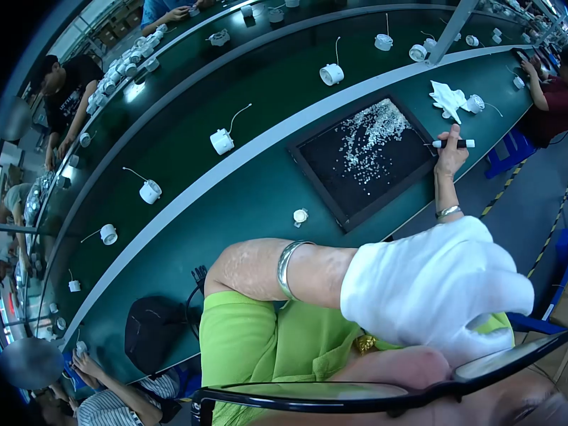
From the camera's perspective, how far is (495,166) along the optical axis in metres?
1.061

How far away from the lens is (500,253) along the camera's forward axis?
0.236ft

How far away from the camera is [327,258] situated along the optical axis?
17.3 cm

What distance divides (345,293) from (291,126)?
395mm

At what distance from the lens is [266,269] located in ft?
0.692

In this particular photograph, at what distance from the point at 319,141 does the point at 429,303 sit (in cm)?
40.6

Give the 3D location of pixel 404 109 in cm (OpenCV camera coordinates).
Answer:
(27.8, -25.5, 42.3)

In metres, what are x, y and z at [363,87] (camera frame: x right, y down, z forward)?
(0.190, -0.326, 0.463)

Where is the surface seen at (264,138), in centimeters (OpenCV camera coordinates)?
(-4.6, -16.3, 46.0)

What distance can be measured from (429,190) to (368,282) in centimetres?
38.9

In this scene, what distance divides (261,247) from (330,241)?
22.8 centimetres

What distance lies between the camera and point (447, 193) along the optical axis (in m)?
0.352

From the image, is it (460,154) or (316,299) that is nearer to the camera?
(316,299)

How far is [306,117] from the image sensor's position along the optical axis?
0.454 meters

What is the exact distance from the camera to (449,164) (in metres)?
0.338

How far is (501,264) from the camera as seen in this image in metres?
0.068

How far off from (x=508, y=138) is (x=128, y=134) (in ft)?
8.022

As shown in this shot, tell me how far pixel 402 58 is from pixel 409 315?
0.718 m

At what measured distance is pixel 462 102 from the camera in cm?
41.8

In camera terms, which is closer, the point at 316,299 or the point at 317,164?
the point at 316,299
